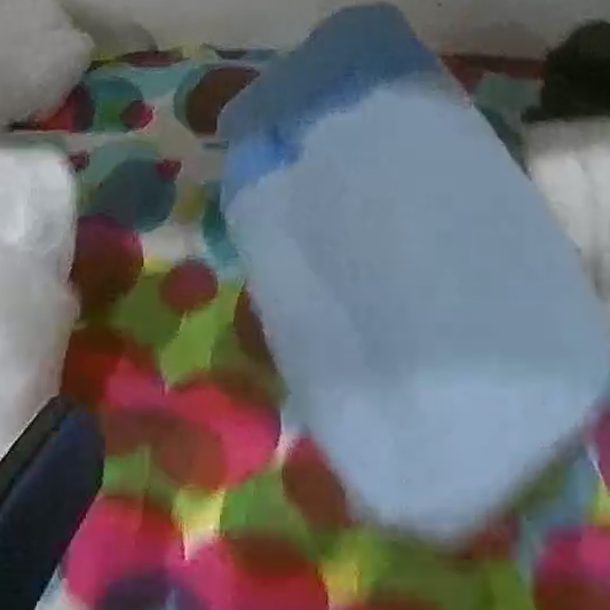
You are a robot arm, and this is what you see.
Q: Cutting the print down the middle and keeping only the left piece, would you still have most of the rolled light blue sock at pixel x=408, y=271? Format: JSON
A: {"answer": "no"}
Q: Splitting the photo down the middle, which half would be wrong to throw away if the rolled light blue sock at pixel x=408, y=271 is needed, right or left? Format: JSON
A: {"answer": "right"}
